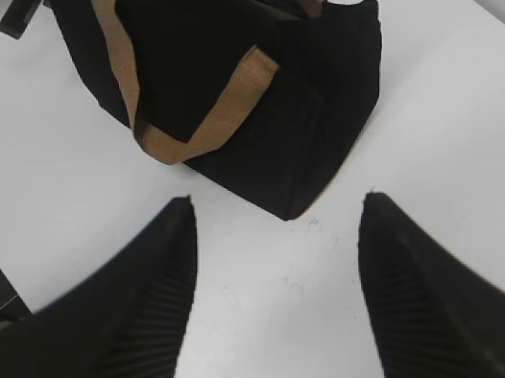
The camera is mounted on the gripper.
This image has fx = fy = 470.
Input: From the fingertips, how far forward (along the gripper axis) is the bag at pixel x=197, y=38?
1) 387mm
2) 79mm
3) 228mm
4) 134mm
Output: 3
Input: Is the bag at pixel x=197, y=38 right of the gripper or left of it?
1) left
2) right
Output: 1
